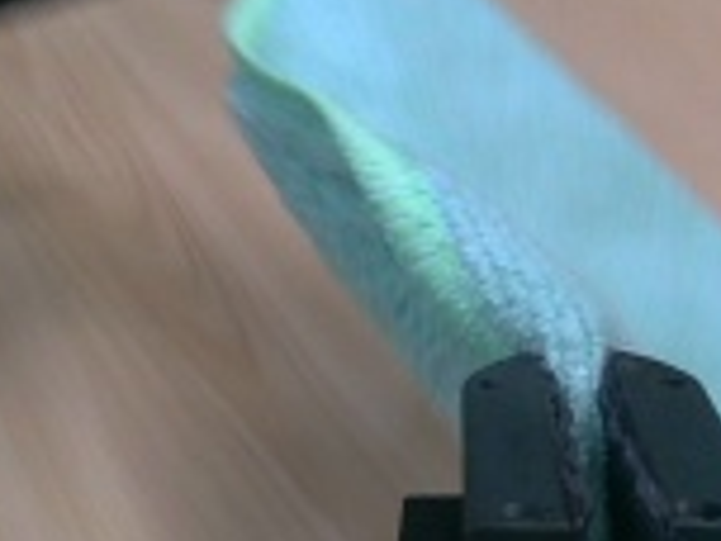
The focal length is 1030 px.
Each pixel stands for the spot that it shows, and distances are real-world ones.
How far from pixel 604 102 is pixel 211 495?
0.21m

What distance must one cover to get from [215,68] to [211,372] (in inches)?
7.27

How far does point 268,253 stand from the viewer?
340 mm

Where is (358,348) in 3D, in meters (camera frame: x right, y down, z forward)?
(0.000, 0.023, 0.297)

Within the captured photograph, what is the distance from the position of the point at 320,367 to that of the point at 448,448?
50mm

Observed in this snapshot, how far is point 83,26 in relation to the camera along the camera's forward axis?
0.50 metres

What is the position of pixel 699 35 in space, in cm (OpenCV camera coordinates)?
(13.6, -9.3, 40.9)

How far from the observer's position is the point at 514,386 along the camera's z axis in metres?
0.09

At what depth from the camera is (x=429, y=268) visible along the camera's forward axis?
0.12 meters

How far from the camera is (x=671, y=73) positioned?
0.39 metres

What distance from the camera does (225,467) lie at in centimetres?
27.0

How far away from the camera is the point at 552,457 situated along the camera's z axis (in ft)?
0.27

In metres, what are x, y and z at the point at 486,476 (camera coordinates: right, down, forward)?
(0.010, 0.016, 0.080)

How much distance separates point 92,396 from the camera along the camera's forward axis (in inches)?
11.79

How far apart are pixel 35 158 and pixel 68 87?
2.14 inches

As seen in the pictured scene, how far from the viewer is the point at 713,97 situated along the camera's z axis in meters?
0.37
